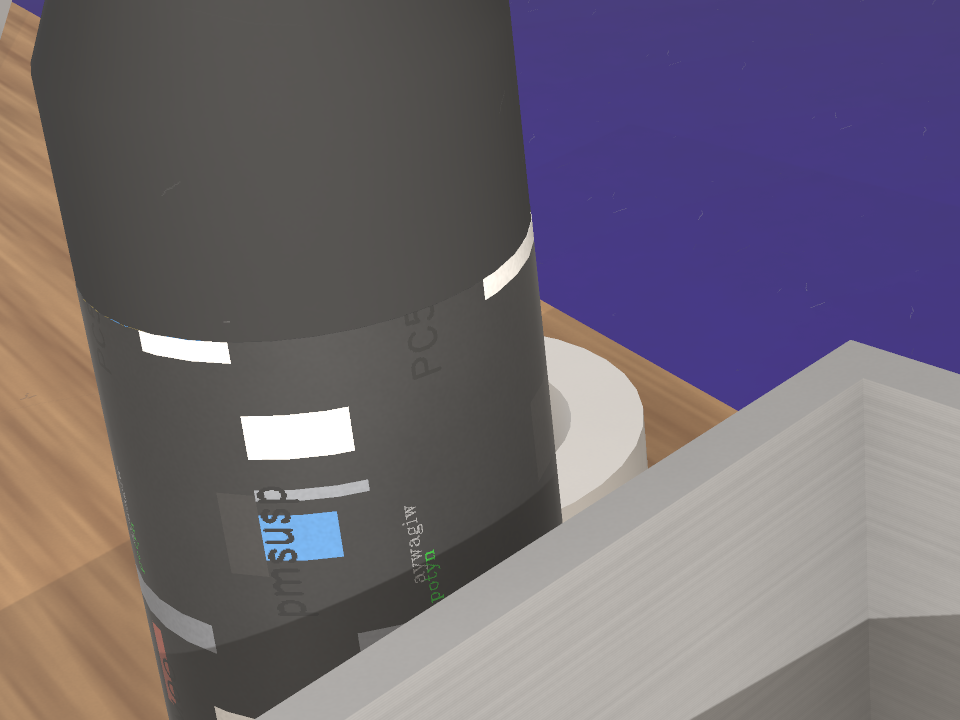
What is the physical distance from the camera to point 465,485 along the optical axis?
33.3cm

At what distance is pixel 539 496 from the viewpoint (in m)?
0.35

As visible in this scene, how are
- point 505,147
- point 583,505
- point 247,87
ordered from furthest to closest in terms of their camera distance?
1. point 583,505
2. point 505,147
3. point 247,87

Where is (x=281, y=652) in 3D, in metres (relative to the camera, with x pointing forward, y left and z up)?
(0.340, 0.032, -0.048)

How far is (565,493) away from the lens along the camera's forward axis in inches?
19.95

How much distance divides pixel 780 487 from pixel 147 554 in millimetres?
106

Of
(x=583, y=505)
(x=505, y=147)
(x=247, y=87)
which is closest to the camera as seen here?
(x=247, y=87)

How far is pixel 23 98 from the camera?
882mm

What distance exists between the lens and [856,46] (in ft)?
8.44

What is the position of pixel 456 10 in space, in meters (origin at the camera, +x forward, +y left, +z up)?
(0.309, 0.003, 0.052)

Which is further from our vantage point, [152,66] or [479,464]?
[479,464]

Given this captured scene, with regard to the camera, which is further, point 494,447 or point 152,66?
point 494,447

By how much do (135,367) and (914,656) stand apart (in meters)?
0.14

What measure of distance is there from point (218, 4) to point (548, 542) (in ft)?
0.30

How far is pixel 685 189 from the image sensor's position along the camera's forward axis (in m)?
2.24

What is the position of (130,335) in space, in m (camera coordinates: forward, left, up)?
(0.322, 0.054, 0.004)

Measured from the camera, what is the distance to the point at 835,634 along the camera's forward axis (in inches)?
14.20

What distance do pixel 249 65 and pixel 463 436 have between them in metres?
0.07

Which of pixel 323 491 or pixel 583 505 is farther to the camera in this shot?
pixel 583 505

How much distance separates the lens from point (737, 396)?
5.985ft

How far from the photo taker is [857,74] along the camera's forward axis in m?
2.49

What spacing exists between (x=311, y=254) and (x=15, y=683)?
0.23m

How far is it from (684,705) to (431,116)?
10.3 cm
